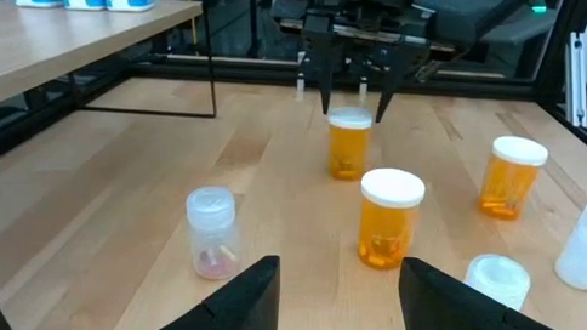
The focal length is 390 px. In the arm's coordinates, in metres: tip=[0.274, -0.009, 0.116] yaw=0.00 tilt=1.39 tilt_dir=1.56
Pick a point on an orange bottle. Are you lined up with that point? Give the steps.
Orange bottle: at (519, 155)
Spot straight below the gripper: below the image
Gap right in the image ≈ 0.175 m
Gap up in the image ≈ 0.228 m
Image right, in the arm's axes = (cos(yaw), sin(yaw)) = (cos(0.00), sin(0.00)) = (1.000, 0.000)
Image up, in the arm's axes = (-sin(yaw), cos(yaw)) = (0.000, 1.000)
Move = gap right · image right + gap up · image up = 0.175 · (1.000, 0.000) + 0.228 · (0.000, 1.000) = (0.175, 0.228) m
New position = tip + move = (0.274, -0.009) + (0.175, 0.228) = (0.449, 0.219) m
Length of the move = √(0.175² + 0.228²) = 0.287 m
Lined up (within 0.02 m)? 0.287 ≥ 0.02, so no
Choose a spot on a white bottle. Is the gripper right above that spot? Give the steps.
White bottle: at (210, 200)
Spot straight below the gripper: below the image
Gap right in the image ≈ -0.072 m
Gap up in the image ≈ 0.146 m
Image right, in the arm's axes = (cos(yaw), sin(yaw)) = (cos(0.00), sin(0.00)) = (1.000, 0.000)
Image up, in the arm's axes = (-sin(yaw), cos(yaw)) = (0.000, 1.000)
Move = gap right · image right + gap up · image up = -0.072 · (1.000, 0.000) + 0.146 · (0.000, 1.000) = (-0.072, 0.146) m
New position = tip + move = (0.274, -0.009) + (-0.072, 0.146) = (0.202, 0.137) m
Length of the move = √((-0.072)² + 0.146²) = 0.163 m
Lined up (within 0.02 m)? 0.163 ≥ 0.02, so no
